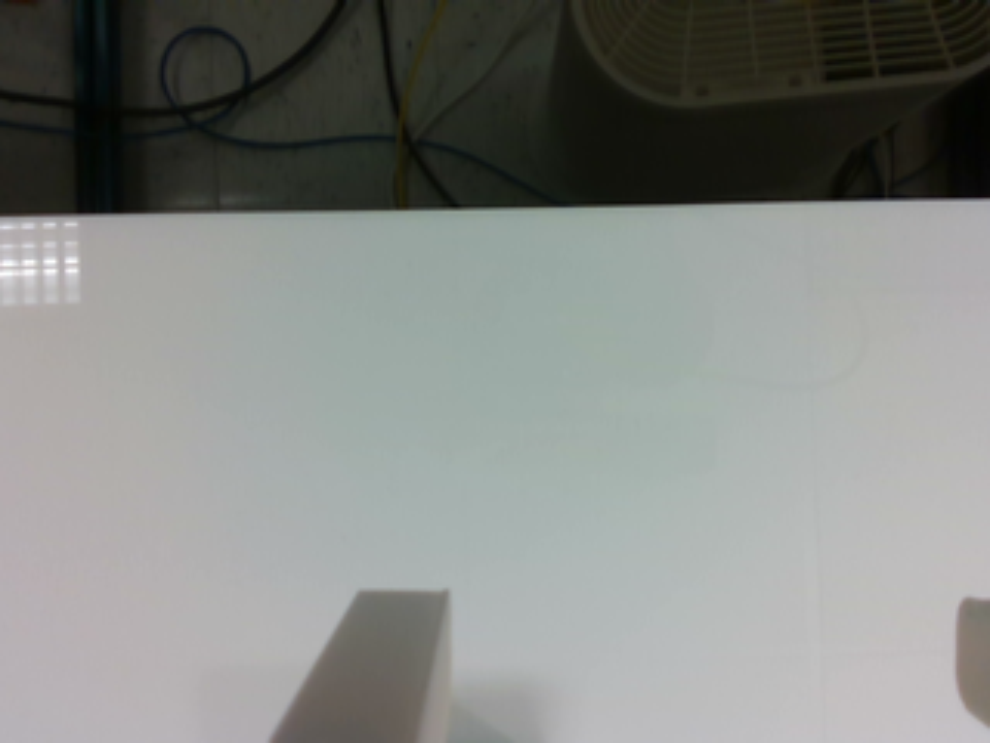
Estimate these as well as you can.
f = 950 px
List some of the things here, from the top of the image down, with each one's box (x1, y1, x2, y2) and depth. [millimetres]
- black cable: [377, 0, 461, 207], 1355 mm
- black cable: [0, 0, 350, 118], 1344 mm
- beige plastic air purifier: [535, 0, 990, 201], 869 mm
- black cable: [835, 146, 869, 198], 1390 mm

